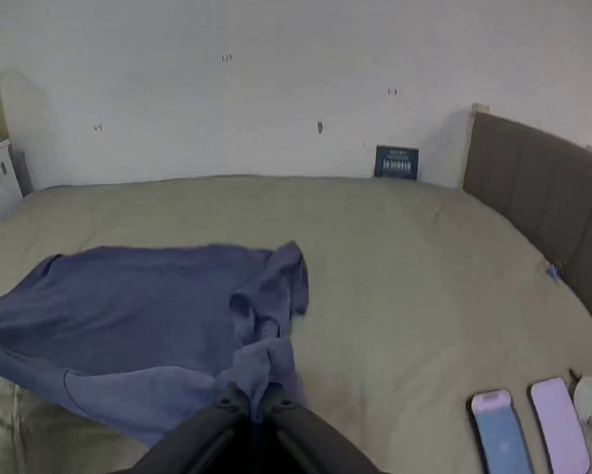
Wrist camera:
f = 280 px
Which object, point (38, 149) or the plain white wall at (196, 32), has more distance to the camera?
I'd go with point (38, 149).

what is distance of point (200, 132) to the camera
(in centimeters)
The depth is 104.8 centimeters.

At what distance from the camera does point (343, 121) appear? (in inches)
Its depth is about 40.2 inches.

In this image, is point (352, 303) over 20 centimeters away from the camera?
yes

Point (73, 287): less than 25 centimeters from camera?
no

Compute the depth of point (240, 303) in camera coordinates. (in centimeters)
Roughly 41.2 centimeters.

